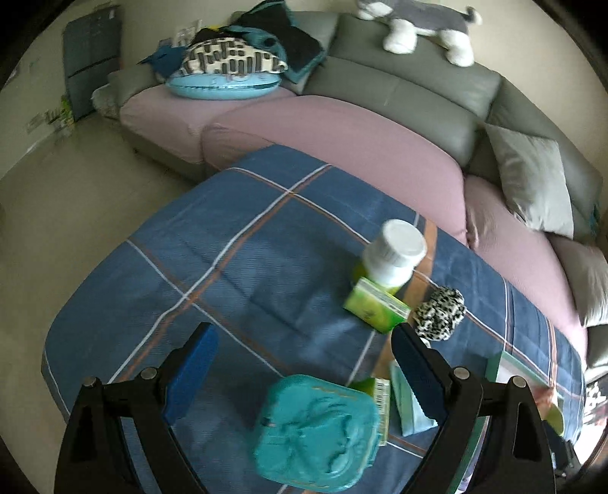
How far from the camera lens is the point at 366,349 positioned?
0.234 m

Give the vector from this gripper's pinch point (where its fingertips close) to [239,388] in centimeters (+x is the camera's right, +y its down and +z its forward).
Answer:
(-5.9, 8.5, 6.0)

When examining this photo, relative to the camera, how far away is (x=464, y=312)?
0.237 meters

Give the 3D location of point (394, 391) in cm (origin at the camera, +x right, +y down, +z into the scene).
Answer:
(9.5, 13.6, 20.3)

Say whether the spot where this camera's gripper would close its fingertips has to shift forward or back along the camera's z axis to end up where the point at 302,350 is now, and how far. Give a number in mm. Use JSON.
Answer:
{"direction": "forward", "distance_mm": 93}

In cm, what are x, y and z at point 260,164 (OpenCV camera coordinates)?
(-7.5, -17.2, 38.5)

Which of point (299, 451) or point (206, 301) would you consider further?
point (206, 301)

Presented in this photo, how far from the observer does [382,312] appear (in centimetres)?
22.3

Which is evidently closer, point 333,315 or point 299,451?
point 299,451

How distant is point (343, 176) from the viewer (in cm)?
40.8

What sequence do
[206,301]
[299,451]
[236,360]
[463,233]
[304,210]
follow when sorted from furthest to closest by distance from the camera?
[463,233]
[304,210]
[206,301]
[236,360]
[299,451]

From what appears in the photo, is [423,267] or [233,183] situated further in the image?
[233,183]

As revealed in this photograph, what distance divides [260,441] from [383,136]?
2.370ft

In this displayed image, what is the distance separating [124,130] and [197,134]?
680 millimetres

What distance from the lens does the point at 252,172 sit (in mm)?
363

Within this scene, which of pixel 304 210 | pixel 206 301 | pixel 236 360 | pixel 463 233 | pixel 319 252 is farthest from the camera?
pixel 463 233

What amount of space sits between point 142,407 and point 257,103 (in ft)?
2.657

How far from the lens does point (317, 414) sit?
12.4 cm

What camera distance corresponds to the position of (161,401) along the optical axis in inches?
2.22

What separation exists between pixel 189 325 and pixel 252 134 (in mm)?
493

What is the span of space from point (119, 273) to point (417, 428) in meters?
0.377

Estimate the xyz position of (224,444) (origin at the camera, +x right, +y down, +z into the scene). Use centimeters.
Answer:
(-7.2, 16.7, 15.6)

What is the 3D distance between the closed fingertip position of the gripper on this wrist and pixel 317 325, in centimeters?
11.6

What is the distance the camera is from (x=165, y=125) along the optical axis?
62.7 cm

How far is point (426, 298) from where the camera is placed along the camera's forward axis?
0.279 meters

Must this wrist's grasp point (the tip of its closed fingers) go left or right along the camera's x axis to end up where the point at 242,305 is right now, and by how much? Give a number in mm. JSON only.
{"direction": "left", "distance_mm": 64}

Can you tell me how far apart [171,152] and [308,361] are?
2.761ft
